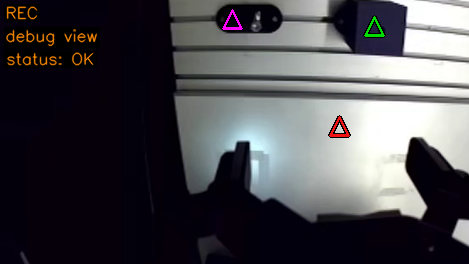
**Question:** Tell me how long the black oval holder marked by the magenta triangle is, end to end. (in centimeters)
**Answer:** About 10.5 centimetres.

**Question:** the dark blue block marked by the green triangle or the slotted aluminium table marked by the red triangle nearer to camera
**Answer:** The dark blue block.

